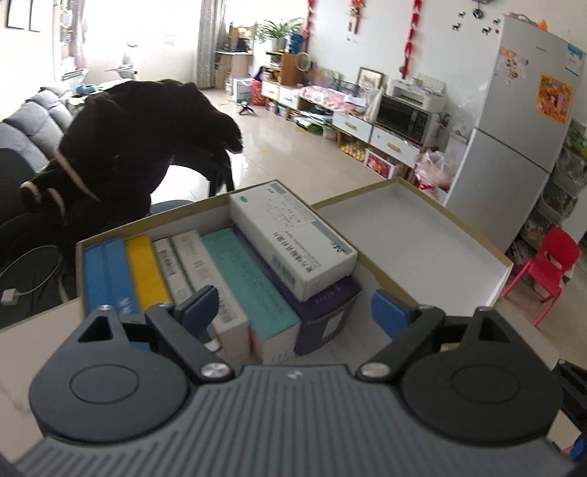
(1) What is the depth value of the point at (100, 137)?
Solution: 57.7 cm
(2) What distance separates the point at (342, 148) from the point at (466, 123)?
Solution: 119.5 cm
(3) Tell me the distance between the camera and the point at (466, 123).
Solution: 158.3 cm
(4) closer to camera: the point at (303, 399) or the point at (241, 33)?
Solution: the point at (303, 399)
(5) Need the farther of the point at (331, 356) and the point at (342, 148) from the camera.
Solution: the point at (342, 148)
(6) Could you estimate how far the point at (331, 253) is from the camera?
Solution: 23.5 cm
